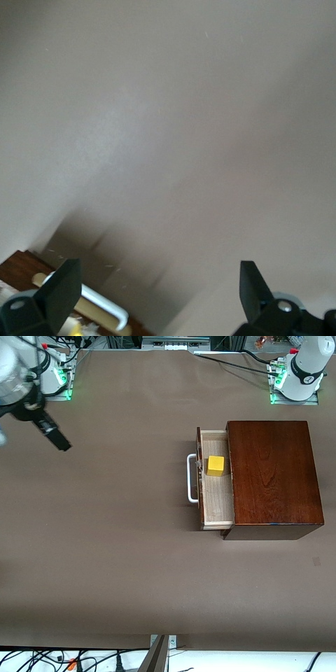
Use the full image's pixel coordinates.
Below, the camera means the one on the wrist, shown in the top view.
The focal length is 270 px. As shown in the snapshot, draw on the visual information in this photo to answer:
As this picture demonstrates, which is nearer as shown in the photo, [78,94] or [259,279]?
[259,279]

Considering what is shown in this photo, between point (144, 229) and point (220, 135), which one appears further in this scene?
point (144, 229)

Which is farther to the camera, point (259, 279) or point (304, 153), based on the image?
point (304, 153)

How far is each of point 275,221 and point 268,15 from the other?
0.418 m

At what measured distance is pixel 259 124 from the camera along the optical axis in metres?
0.542

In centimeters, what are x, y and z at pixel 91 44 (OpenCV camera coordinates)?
(-15.0, -24.3, 53.8)

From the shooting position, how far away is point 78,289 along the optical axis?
5.87 inches

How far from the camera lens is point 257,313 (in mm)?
113

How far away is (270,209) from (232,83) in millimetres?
280

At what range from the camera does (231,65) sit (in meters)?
0.522

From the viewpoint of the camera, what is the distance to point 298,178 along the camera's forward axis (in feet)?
1.838

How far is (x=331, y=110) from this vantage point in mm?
522

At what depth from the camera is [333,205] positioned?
0.566 metres

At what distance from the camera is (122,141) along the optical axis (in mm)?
578

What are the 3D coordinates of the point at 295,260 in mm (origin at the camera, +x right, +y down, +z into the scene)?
(294, 213, 604)

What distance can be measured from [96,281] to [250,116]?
529 mm

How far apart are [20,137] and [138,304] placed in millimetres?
478

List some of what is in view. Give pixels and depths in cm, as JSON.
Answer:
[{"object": "handle", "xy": [106, 304], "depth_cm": 49.3}]
